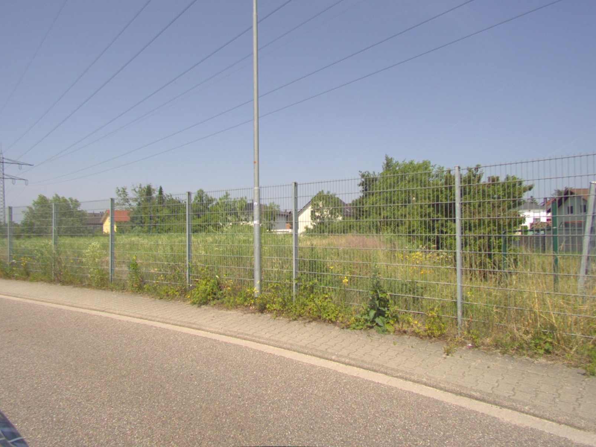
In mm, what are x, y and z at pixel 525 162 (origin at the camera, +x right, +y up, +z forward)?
(2470, 646, 4169)

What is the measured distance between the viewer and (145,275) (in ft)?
29.6

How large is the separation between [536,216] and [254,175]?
13.2 ft

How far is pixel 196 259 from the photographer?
26.1 feet

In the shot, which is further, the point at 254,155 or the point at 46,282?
the point at 46,282

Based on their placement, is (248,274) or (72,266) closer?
(248,274)

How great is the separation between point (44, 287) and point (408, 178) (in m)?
26.4

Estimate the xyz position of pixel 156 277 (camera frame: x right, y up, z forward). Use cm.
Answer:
(-309, -115, 796)

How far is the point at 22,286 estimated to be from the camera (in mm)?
9064

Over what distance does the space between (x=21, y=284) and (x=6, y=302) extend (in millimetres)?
2528

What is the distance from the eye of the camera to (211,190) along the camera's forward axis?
710 cm

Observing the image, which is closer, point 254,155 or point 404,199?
point 254,155

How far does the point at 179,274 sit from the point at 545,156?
6.11 metres

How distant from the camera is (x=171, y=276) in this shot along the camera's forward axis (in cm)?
880

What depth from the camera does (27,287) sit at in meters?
8.85

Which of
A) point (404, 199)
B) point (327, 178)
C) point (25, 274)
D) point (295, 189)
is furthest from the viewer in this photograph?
point (404, 199)

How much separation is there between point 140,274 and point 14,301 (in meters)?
2.47

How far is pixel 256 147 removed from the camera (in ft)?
20.8

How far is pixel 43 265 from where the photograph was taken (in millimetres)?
10727

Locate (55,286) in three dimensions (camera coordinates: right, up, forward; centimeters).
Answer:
(-608, -153, 903)

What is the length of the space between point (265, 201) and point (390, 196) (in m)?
23.6

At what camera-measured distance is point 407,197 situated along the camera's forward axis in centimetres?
2759

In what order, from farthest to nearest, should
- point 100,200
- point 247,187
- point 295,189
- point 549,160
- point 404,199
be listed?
point 404,199 → point 100,200 → point 247,187 → point 295,189 → point 549,160
